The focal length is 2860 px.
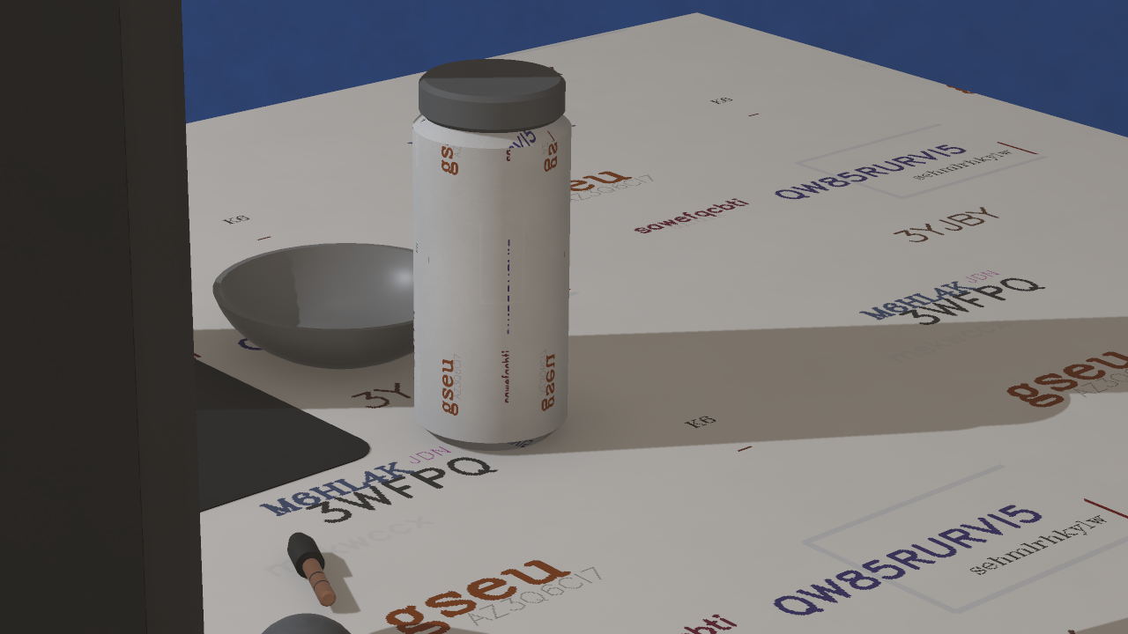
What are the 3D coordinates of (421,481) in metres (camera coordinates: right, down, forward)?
(-0.057, 0.066, 1.150)

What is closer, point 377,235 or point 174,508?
point 174,508

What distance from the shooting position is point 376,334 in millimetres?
1226

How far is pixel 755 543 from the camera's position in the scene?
3.604 ft

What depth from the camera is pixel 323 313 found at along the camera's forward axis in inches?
51.65

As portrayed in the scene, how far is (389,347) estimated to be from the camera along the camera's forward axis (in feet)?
4.056

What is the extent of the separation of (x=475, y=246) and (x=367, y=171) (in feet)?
1.300

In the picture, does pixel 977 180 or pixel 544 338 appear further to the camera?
pixel 977 180

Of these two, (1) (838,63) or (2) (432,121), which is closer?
(2) (432,121)

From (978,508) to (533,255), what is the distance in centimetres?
20.4

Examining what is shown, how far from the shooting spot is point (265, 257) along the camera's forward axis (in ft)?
4.301

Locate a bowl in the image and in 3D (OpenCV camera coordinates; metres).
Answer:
(323, 302), at (-0.111, -0.007, 1.317)

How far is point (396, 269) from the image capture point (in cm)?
132.1

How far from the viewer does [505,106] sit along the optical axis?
112.4cm

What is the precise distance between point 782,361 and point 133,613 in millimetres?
753

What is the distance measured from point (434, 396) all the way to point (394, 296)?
0.490 feet

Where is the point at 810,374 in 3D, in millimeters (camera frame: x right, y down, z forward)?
(109, 25, 1263)

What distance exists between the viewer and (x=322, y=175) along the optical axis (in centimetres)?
152.0
